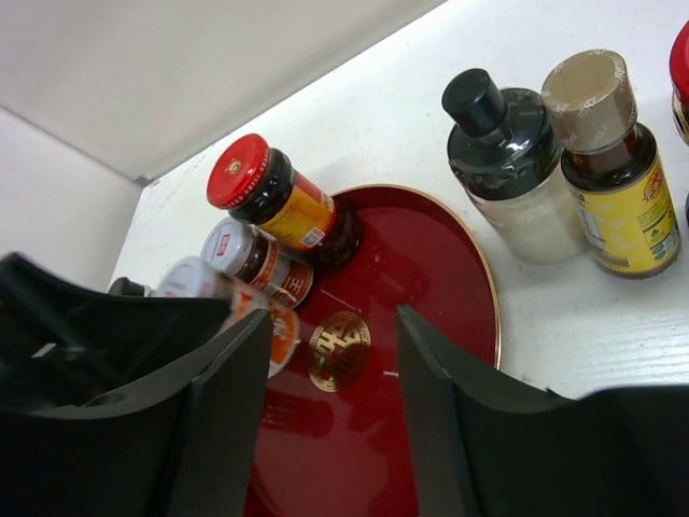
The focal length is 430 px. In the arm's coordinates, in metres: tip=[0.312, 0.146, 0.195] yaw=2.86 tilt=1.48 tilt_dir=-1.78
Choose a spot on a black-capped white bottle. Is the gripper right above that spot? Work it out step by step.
Black-capped white bottle: at (506, 172)
Going straight down, the gripper lands at: (513, 411)
Offset right in the image ≈ 0.057 m
Offset up in the image ≈ 0.086 m
Image right, in the arm's axes = (cos(yaw), sin(yaw)) = (cos(2.86), sin(2.86)) = (-0.961, 0.278)
Image up, in the arm's axes = (-sin(yaw), cos(yaw)) = (-0.278, -0.961)
Move = offset right × image right + offset up × image up = 0.057 × (-0.961, 0.278) + 0.086 × (-0.278, -0.961) = (-0.079, -0.067) m
New position = tip + move = (0.312, 0.146) + (-0.079, -0.067) = (0.233, 0.079) m
Distance to move = √((-0.079)² + (-0.067)²) = 0.104 m
Lined up (within 0.02 m)? 0.104 ≥ 0.02, so no
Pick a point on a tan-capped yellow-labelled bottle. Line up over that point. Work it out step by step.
Tan-capped yellow-labelled bottle: at (608, 172)
Going straight down, the gripper lands at: (513, 411)
Offset right in the image ≈ 0.096 m
Offset up in the image ≈ 0.062 m
Image right, in the arm's axes = (cos(yaw), sin(yaw)) = (cos(2.86), sin(2.86)) = (-0.961, 0.278)
Image up, in the arm's axes = (-sin(yaw), cos(yaw)) = (-0.278, -0.961)
Move = offset right × image right + offset up × image up = 0.096 × (-0.961, 0.278) + 0.062 × (-0.278, -0.961) = (-0.109, -0.033) m
New position = tip + move = (0.312, 0.146) + (-0.109, -0.033) = (0.203, 0.113) m
Distance to move = √((-0.109)² + (-0.033)²) = 0.114 m
Lined up before the move (within 0.02 m)? 0.114 ≥ 0.02, so no
